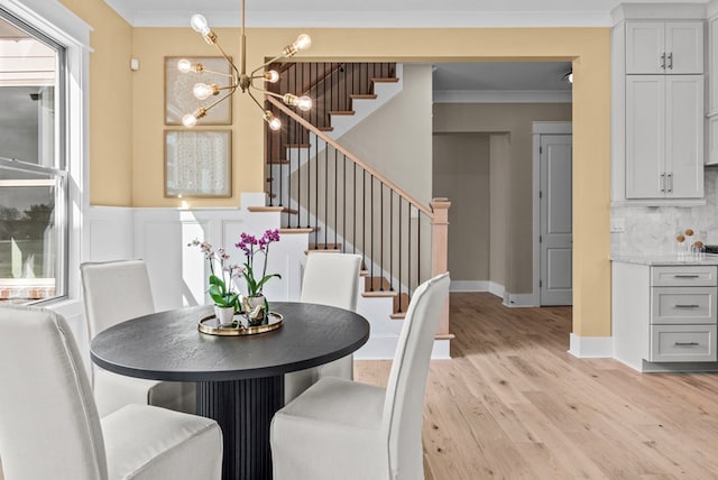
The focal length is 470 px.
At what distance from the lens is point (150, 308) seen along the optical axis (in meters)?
2.68

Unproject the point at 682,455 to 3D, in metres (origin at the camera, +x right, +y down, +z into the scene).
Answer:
(1.63, 1.09, 2.36)

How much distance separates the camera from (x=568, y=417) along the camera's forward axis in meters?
2.83

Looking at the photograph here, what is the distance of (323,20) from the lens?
399 cm

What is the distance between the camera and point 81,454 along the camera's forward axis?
1.17m

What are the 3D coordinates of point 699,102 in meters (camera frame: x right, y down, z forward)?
(2.84, -1.14, 3.91)

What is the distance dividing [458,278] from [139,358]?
6.83 meters

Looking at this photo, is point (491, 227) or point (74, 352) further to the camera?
point (491, 227)

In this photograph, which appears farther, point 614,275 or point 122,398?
point 614,275

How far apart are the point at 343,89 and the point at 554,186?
3280 mm

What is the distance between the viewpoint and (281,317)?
2133mm

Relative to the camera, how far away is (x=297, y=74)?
589 centimetres

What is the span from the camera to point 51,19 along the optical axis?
2.88m

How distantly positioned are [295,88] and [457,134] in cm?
245

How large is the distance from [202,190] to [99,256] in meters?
0.97

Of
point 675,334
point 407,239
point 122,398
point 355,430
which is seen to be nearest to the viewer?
point 355,430

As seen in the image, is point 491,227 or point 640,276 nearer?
point 640,276

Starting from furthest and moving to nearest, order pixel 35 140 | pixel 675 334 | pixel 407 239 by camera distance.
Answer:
1. pixel 407 239
2. pixel 675 334
3. pixel 35 140

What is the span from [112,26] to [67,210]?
1528 mm

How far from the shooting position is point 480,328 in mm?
5289

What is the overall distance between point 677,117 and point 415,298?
143 inches

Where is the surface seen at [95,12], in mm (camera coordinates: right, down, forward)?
(-1914, -1653, 3418)

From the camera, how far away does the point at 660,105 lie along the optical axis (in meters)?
3.93
